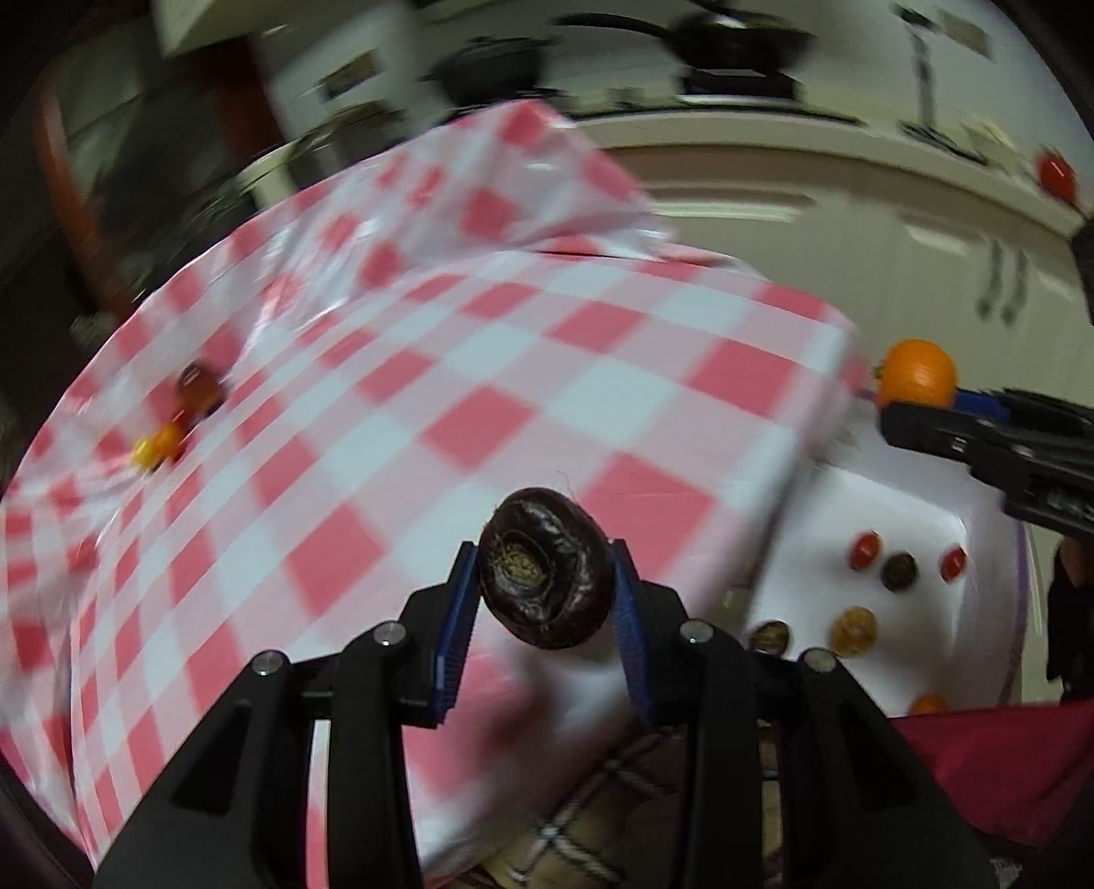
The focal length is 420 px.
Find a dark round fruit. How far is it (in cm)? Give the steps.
Position in the image: (545, 568)
Endpoints: (491, 515), (601, 625)
Size in pixels = sqrt((601 - 491)^2 + (625 - 515)^2) = 156 px
Real size: about 4.1 cm
Depth = focal length * real size / size in pixels = 420 * 4.1 / 156 = 11.0 cm
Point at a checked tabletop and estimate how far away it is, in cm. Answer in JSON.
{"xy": [479, 356], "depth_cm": 29.8}
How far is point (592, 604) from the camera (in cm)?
9.8
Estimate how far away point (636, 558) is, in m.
0.17
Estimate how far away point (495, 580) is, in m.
0.11
